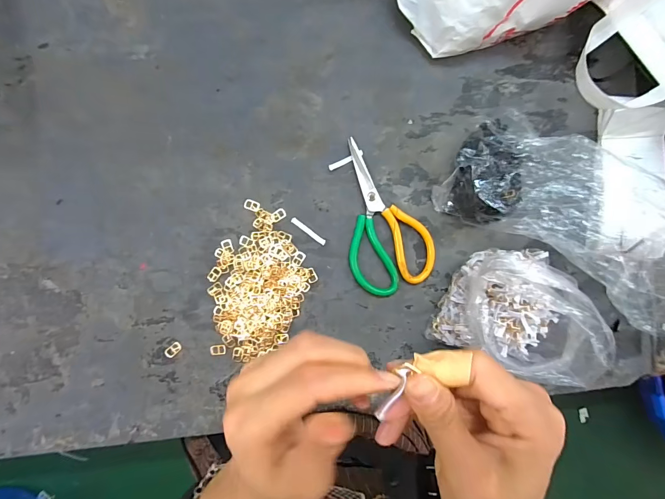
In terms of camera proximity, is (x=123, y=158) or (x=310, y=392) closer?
(x=310, y=392)

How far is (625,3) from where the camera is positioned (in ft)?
1.32

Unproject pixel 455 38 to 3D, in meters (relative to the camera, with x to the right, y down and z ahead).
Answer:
(0.149, -0.254, 0.416)

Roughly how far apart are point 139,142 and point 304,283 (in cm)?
25.7

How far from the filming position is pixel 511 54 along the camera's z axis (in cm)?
46.1

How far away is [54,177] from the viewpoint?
1.308ft

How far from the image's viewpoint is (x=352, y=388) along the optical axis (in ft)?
0.53

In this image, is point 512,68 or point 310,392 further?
point 512,68

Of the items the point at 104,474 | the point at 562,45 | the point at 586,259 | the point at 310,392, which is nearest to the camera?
the point at 310,392

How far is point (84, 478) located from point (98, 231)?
1.12 metres

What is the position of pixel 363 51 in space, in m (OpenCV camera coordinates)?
(0.040, -0.251, 0.436)

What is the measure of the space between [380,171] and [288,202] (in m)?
0.12

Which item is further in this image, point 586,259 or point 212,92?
point 212,92

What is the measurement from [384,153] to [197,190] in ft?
0.78

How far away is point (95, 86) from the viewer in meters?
0.40

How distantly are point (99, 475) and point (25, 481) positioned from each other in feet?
0.70

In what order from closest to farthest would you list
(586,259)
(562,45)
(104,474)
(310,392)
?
(310,392) < (586,259) < (562,45) < (104,474)

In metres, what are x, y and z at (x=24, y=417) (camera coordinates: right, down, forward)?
(-0.360, 0.197, 0.403)

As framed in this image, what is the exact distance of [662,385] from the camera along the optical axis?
104.8 cm

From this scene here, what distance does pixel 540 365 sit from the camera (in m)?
0.39

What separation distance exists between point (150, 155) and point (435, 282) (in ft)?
1.26

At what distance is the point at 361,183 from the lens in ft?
1.42

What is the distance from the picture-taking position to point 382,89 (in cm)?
43.9
